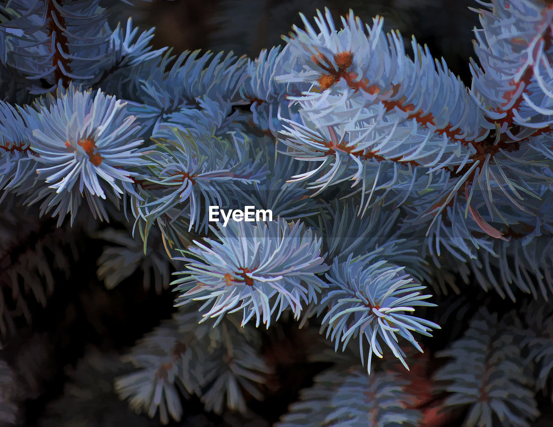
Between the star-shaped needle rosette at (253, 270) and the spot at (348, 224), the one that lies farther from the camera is the spot at (348, 224).
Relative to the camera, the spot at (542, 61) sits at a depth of 6 in.
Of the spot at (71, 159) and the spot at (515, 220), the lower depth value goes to the spot at (71, 159).
